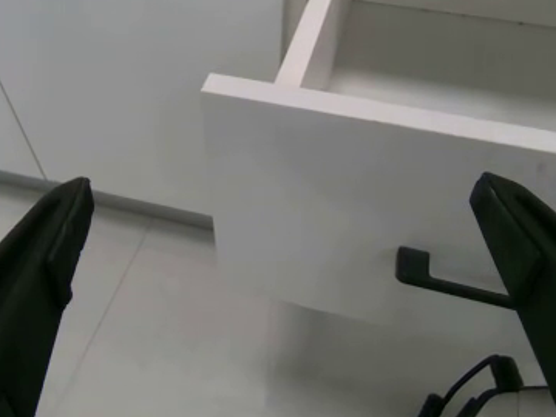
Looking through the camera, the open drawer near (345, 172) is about 12.6 in away.
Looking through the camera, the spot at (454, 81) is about 23.1 in away.
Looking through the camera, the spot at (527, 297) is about 4.4 in away.
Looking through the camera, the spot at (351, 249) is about 14.8 in away.
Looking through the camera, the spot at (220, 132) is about 12.5 in away.
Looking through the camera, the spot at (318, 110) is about 11.5 in away.
